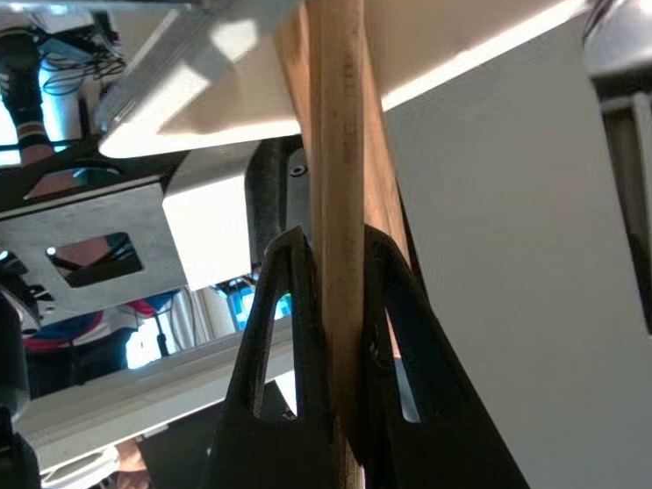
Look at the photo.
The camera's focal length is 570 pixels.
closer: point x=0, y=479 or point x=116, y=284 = point x=0, y=479
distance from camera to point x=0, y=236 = 31 cm
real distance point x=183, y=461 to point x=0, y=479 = 74 cm
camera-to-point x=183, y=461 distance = 99 cm
